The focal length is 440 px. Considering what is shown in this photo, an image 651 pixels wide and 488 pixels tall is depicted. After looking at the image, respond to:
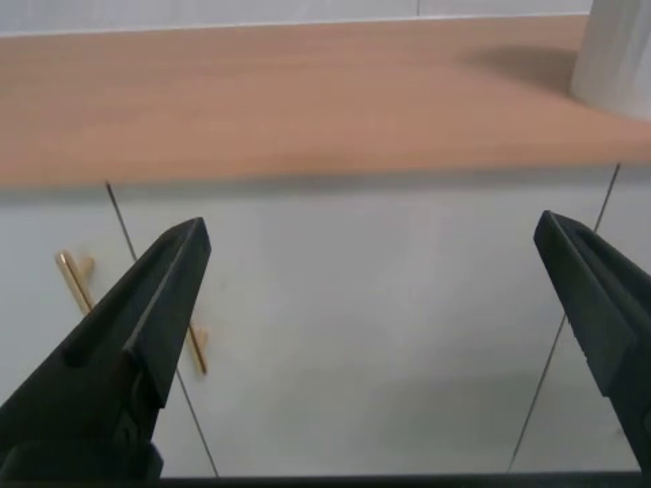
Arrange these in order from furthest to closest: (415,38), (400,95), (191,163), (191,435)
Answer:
(415,38), (191,435), (400,95), (191,163)

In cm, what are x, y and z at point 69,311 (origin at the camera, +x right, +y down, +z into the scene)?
(-23.0, 6.0, 40.2)

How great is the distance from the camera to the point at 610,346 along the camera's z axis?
93 mm

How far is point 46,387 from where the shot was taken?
0.076 metres

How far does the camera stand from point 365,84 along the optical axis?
45.8 cm

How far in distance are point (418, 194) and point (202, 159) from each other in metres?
0.160

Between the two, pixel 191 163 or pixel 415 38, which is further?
pixel 415 38

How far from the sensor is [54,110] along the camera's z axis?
0.418m

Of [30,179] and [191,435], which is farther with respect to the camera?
[191,435]

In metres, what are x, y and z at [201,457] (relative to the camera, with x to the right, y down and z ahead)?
(-0.163, 0.280, 0.579)

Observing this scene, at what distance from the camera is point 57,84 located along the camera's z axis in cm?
49.6

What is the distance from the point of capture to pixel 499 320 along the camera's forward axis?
43.4 centimetres

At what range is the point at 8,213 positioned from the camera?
0.335 m

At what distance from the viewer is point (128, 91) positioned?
0.464m

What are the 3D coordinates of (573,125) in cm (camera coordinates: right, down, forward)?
(19.5, -9.4, 34.1)

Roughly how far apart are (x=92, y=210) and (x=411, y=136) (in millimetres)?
246

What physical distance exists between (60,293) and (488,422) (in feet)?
1.653

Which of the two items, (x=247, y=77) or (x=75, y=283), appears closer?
(x=75, y=283)

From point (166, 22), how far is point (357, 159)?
676 mm

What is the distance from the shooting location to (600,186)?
34.0 centimetres

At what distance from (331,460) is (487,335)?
0.977 ft

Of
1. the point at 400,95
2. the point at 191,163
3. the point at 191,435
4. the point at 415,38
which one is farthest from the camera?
the point at 415,38

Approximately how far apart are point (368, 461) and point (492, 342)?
0.900 feet
